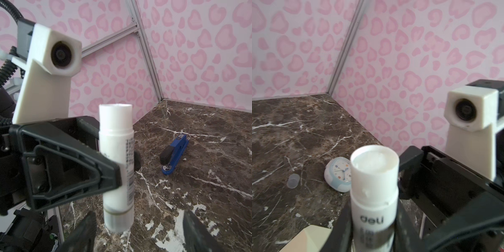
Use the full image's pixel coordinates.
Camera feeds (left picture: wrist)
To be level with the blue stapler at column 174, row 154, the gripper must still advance 12 inches.
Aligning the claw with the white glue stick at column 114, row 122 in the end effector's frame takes 1 inch to the left and 2 inches up.
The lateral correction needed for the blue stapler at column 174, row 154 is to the right.
